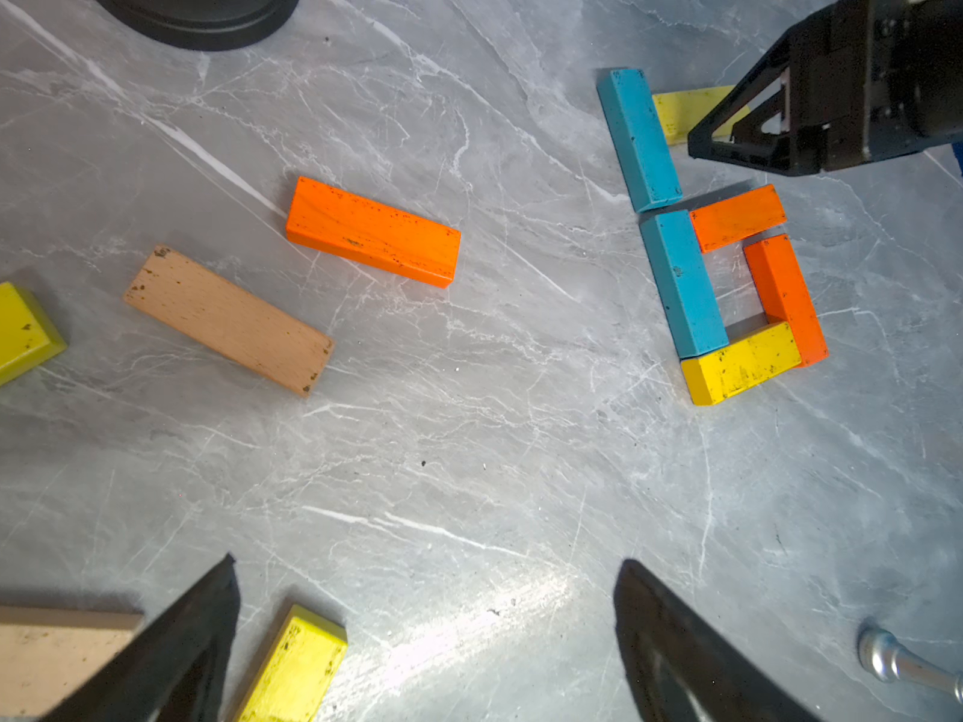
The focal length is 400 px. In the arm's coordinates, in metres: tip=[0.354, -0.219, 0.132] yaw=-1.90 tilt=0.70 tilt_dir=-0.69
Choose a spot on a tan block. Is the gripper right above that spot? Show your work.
Tan block: at (228, 319)
Going straight down, the gripper lands at: (365, 504)
Offset right in the image ~ -0.066 m
Offset up in the image ~ 0.080 m
Image right, in the arm's axes = (cos(yaw), sin(yaw)) = (cos(-1.90), sin(-1.90)) = (-0.323, -0.946)
Image up, in the arm's axes = (-sin(yaw), cos(yaw)) = (0.946, -0.323)
Move = offset right * image right + offset up * image up = -0.066 * (-0.323, -0.946) + 0.080 * (0.946, -0.323) = (0.097, 0.037) m
New position = tip + move = (0.354, -0.219) + (0.097, 0.037) = (0.451, -0.182) m
Length of the move = sqrt(0.097**2 + 0.037**2) = 0.104 m
Lined up (within 0.02 m)? 0.104 >= 0.02, so no
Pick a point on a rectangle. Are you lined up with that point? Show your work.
Rectangle: at (684, 281)
Going straight down, the gripper lands at: (365, 504)
Offset right in the image ~ 0.201 m
Offset up in the image ~ 0.123 m
Image right, in the arm's axes = (cos(yaw), sin(yaw)) = (cos(-1.90), sin(-1.90)) = (-0.323, -0.946)
Image up, in the arm's axes = (-sin(yaw), cos(yaw)) = (0.946, -0.323)
Move = offset right * image right + offset up * image up = 0.201 * (-0.323, -0.946) + 0.123 * (0.946, -0.323) = (0.051, -0.230) m
New position = tip + move = (0.354, -0.219) + (0.051, -0.230) = (0.405, -0.449) m
Length of the move = sqrt(0.051**2 + (-0.230)**2) = 0.236 m
Lined up (within 0.02 m)? 0.236 >= 0.02, so no
